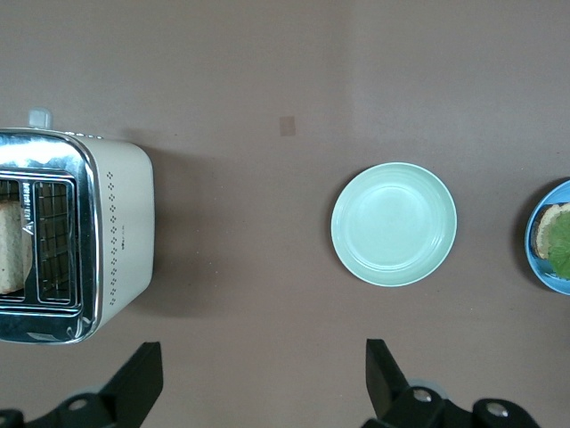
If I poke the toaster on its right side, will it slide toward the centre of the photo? No
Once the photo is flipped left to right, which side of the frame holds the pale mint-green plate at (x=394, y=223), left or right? Left
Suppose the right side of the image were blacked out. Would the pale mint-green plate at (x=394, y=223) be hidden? Yes
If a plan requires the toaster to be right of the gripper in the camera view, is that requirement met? No
